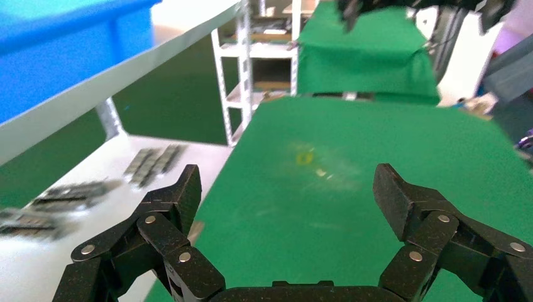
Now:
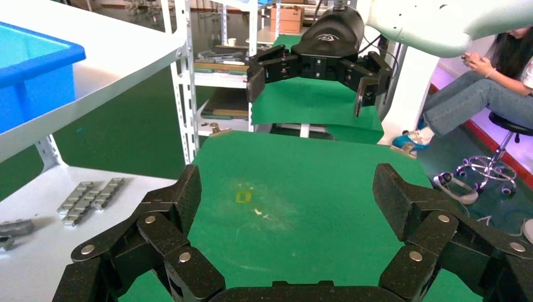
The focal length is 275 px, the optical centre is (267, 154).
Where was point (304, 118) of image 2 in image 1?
[351, 86]
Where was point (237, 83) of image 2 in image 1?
[280, 53]
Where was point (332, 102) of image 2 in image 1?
[383, 68]
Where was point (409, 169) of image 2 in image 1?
[483, 131]
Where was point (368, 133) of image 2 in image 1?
[422, 99]
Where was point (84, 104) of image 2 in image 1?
[162, 51]
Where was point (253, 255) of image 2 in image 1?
[321, 213]
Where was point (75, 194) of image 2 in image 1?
[137, 159]
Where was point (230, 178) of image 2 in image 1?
[288, 141]
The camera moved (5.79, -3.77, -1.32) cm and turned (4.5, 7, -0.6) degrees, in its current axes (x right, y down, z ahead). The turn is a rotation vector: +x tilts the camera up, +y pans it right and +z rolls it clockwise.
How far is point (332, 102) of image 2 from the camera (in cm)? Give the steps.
Match in image 1: (383, 68)
Lens distortion: small
Corrected for the turn = (383, 68) rotated by (-4.5, -7, 0.6) degrees = (344, 95)
Disparity in x = 344 - 332 = 12 px
Pixels from centre = 344 - 267 = 77 px
Depth = (focal length × move right - pixels from centre × move ahead) / disparity = (275 × 5.79 - 77 × (-1.32)) / 12 = (1592.25 - (-101.64)) / 12 = 1693.89 / 12 = 141.2 cm
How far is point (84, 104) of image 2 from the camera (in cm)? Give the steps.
Match in image 1: (162, 51)
Lens distortion: small
Corrected for the turn = (162, 51) rotated by (-4.5, -7, 0.6) degrees = (126, 69)
Disparity in x = 126 - 84 = 42 px
Pixels from centre = 126 - 267 = -141 px
Depth = (focal length × move right - pixels from centre × move ahead) / disparity = (275 × 5.79 - (-141) × (-1.32)) / 42 = (1592.25 - 186.12) / 42 = 1406.13 / 42 = 33.5 cm
